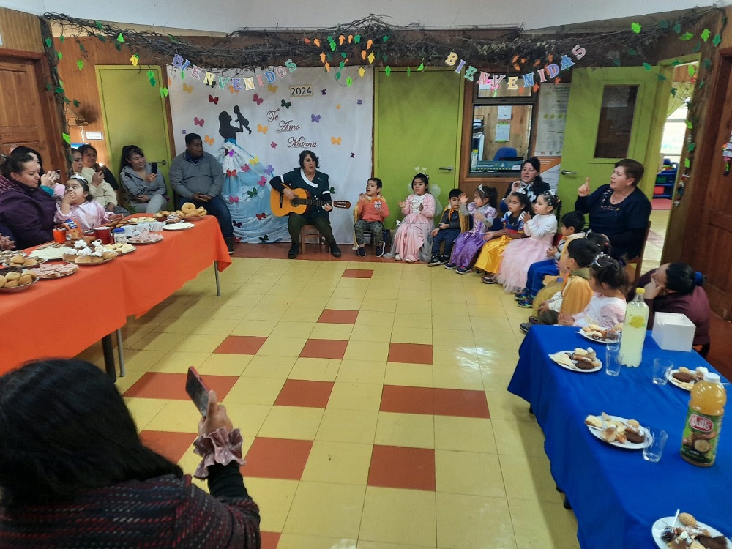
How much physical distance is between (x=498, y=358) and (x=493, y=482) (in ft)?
4.44

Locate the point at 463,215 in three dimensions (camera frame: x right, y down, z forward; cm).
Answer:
(118, -71, 587)

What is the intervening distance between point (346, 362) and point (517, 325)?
5.21ft

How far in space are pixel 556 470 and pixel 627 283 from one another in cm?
121

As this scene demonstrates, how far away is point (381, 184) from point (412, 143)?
697mm

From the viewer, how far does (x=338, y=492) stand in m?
2.30

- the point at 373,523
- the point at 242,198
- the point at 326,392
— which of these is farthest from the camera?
the point at 242,198

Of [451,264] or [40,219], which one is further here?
[451,264]

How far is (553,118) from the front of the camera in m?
6.26

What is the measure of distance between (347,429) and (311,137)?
4.79 metres

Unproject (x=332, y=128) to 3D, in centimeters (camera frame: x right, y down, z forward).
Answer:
(-45, -198, 660)

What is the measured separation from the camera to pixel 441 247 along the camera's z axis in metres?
6.08

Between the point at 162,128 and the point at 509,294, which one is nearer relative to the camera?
the point at 509,294

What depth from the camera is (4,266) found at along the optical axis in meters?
2.79

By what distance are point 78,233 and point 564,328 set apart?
11.2ft

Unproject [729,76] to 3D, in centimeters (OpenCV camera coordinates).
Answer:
(321, -175, 431)

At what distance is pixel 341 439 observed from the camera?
269cm

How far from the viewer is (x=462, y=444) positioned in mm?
2639

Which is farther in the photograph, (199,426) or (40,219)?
(40,219)

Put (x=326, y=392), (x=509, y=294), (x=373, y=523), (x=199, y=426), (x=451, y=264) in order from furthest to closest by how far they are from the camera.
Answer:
(x=451, y=264)
(x=509, y=294)
(x=326, y=392)
(x=373, y=523)
(x=199, y=426)

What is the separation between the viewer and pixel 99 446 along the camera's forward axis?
0.89 meters

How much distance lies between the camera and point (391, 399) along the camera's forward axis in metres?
3.08

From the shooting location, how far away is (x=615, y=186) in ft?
14.7
